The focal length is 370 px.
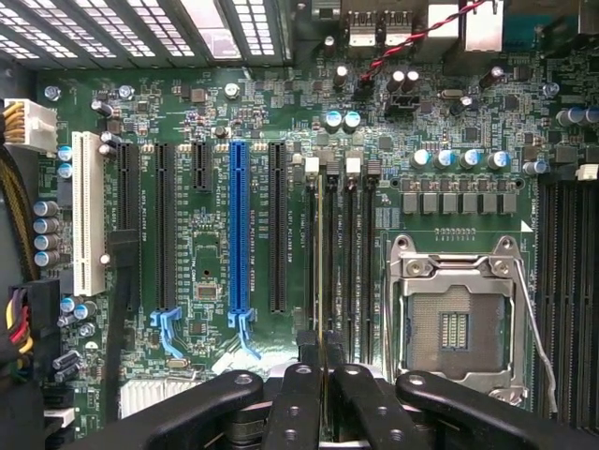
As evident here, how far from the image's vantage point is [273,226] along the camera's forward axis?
0.646ft

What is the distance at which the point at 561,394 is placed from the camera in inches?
7.67

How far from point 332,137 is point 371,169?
0.107 feet

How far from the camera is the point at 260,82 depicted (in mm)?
200

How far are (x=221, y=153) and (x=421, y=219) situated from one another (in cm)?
11.4

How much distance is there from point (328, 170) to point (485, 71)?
102 millimetres

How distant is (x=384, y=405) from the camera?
0.09 meters

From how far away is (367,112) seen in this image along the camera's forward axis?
0.650ft

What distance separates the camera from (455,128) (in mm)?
197

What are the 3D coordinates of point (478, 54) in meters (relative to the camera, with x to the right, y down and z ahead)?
(0.085, -0.082, 0.172)

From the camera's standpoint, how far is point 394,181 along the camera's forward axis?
7.79 inches

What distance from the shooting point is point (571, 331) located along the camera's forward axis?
0.19 metres

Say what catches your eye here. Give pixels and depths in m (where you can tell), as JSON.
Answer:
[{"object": "ram", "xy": [320, 254]}, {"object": "motherboard", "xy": [234, 121], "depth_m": 0.200}]

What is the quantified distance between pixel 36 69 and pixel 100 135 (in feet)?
0.17

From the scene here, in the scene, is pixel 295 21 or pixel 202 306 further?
pixel 202 306

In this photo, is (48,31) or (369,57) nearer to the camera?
(48,31)

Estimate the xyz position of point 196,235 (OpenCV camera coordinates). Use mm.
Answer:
(-56, 3, 203)

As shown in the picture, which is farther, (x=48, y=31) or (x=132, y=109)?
(x=132, y=109)
